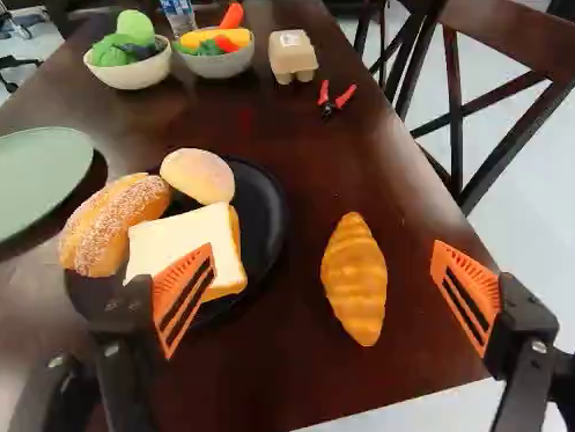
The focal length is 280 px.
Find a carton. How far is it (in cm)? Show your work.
Position in the image: (290, 55)
Edges: (268, 58), (314, 53)
Apparent span = √((314 - 268)² + (58 - 53)²) = 46 px
Real span ≈ 9.6 cm
Distance from the camera = focal length · real span / apparent span = 280 · 9.6 / 46 = 58.4 cm
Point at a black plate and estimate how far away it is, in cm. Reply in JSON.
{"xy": [272, 214], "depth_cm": 36.3}
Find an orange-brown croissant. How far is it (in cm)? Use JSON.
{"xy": [354, 278], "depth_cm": 26.9}
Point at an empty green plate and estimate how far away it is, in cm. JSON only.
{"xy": [14, 189], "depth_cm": 39.3}
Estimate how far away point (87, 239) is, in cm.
28.6
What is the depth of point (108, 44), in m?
0.535
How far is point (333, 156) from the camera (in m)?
0.450
